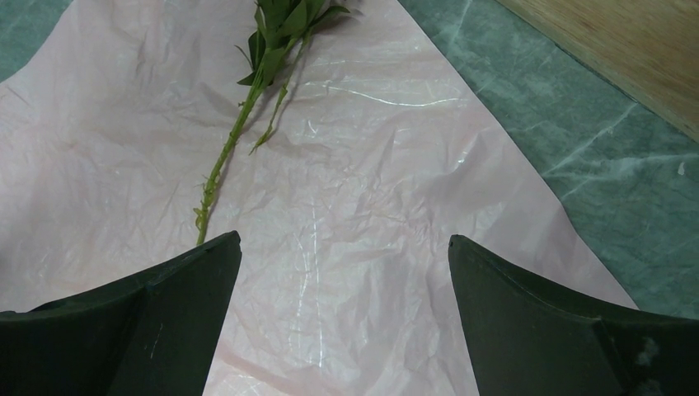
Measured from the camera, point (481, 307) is 109mm away.
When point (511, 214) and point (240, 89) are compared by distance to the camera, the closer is point (511, 214).
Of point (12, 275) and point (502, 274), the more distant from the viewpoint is point (12, 275).
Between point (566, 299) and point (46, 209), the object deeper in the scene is point (46, 209).
